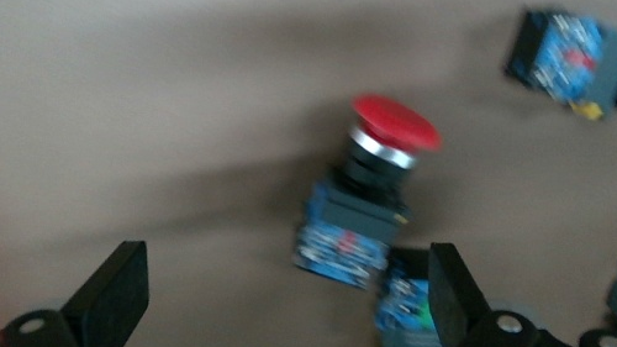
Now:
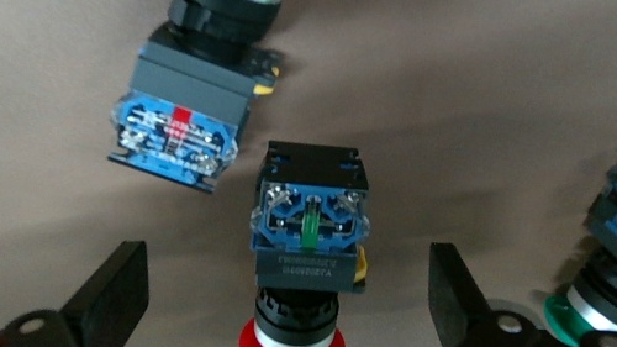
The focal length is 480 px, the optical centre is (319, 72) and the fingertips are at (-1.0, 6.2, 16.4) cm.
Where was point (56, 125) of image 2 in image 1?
[246, 237]
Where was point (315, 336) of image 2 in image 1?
out of view
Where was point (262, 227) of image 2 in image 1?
[394, 312]
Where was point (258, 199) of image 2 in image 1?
[388, 291]
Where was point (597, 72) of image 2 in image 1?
[609, 194]
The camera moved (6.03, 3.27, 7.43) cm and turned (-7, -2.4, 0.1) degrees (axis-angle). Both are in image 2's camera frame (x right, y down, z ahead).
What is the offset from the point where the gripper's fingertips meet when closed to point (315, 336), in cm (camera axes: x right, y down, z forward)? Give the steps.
In image 1: out of view, so can't triangulate
Depth: about 16.1 cm
Right of the camera: about -0.2 cm
Down from the camera: about 9.0 cm
From the fingertips = (right, down, depth) - fingertips = (-0.2, 9.0, 16.1) - (-1.0, 6.2, 16.4) = (0.8, 2.8, -0.3) cm
Between the fingers? no
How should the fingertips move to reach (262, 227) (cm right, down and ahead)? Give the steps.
In image 1: (394, 312)
Lens distortion: small
Corrected for the turn = (394, 312) rotated by (7, 2.4, -0.1) degrees = (411, 244)
Parallax in x = 411 - 262 = 149 px
Pixels from centre = 411 - 319 = 92 px
Depth = (focal length * move right - pixels from centre * move ahead) / parallax = (480 * 6.03 - 92 * 7.43) / 149 = (2894.4 - 683.56) / 149 = 2210.84 / 149 = 14.8 cm
Right of the camera = (x - centre x) * depth / focal length = (262 - 319) * 14.8 / 480 = -1.8 cm
Down from the camera = (y - centre y) * depth / focal length = (227 - 72) * 14.8 / 480 = 4.8 cm
From the fingertips = (right, down, depth) - fingertips = (-1.8, 4.8, 14.8) - (-1.0, 6.2, 16.4) = (-0.8, -1.4, -1.6) cm
Between the fingers? maybe
